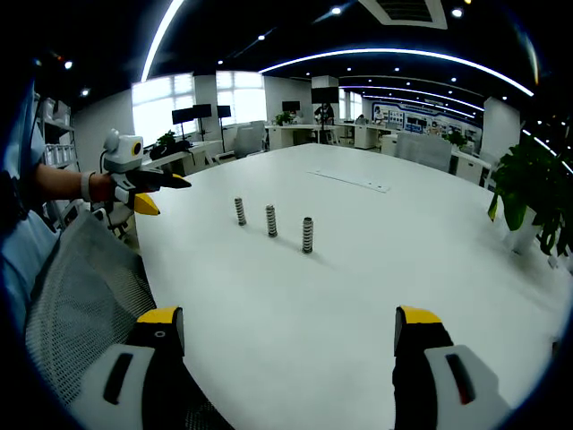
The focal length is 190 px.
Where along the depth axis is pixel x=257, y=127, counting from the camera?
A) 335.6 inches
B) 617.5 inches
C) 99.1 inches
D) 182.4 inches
C
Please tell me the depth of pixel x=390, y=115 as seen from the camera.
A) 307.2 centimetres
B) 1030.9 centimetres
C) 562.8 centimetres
C
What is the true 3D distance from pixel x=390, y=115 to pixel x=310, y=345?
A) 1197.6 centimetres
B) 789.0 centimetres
B
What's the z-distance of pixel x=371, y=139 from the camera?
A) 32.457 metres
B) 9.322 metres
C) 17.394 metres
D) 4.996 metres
D
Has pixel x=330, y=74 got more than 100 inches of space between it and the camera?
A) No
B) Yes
B
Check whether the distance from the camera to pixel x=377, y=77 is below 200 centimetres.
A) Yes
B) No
B
